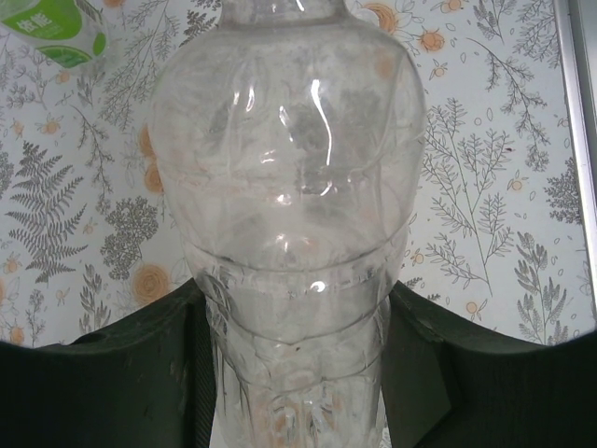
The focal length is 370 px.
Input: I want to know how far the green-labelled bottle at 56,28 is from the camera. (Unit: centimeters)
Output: 31.9 cm
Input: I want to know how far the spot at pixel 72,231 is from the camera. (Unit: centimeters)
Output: 37.8 cm
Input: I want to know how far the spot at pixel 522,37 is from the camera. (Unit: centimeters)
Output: 30.9 cm
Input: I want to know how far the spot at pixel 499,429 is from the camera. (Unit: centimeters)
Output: 5.2 cm
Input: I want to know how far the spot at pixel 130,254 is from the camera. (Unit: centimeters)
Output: 36.2 cm
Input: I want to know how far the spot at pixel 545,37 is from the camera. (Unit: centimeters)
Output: 30.6 cm
